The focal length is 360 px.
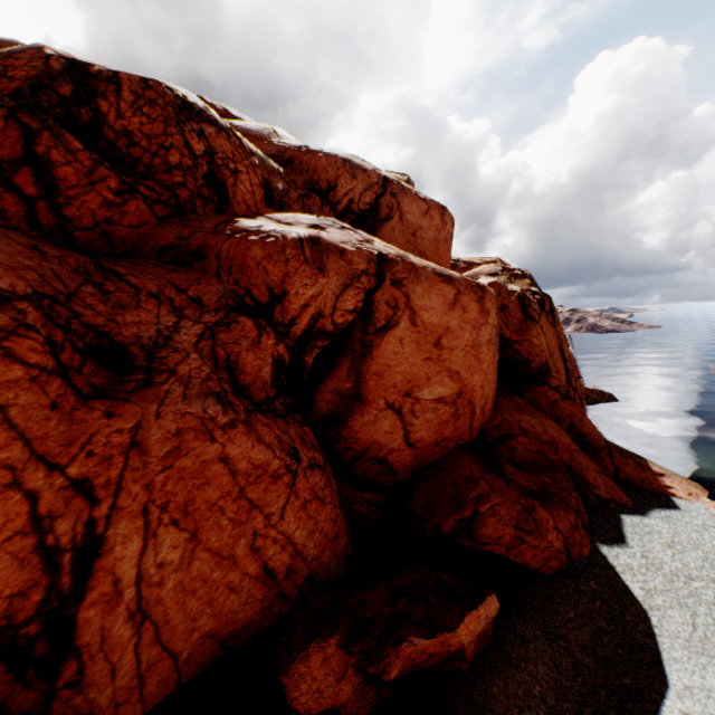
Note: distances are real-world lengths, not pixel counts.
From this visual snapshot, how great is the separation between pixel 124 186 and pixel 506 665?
2034 centimetres

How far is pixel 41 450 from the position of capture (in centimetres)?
762

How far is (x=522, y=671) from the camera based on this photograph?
9.84 m

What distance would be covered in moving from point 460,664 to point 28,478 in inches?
429

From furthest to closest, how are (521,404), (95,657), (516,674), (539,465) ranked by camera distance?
(521,404)
(539,465)
(516,674)
(95,657)

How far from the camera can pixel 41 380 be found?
7.60 meters

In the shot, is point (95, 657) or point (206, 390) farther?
point (206, 390)

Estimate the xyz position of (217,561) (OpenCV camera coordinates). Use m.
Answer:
(-3.90, 5.68, 9.95)

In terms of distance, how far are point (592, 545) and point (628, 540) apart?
208 cm

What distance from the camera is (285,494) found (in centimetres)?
1138

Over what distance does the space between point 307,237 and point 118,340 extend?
8149 millimetres

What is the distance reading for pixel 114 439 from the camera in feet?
28.9

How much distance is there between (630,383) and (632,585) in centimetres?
4728

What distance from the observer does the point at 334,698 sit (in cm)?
800

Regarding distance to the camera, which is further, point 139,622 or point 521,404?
point 521,404

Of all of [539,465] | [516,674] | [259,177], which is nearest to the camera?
[516,674]

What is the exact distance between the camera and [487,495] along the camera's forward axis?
14.6 m

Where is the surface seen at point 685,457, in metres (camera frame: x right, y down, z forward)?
(24.55, 7.49, 26.77)

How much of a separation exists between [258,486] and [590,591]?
12.2 meters

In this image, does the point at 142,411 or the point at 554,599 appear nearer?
the point at 142,411

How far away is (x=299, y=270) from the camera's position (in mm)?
13859

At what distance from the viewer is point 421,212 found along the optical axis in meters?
31.1

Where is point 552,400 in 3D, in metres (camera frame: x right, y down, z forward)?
(13.16, 2.90, 24.12)
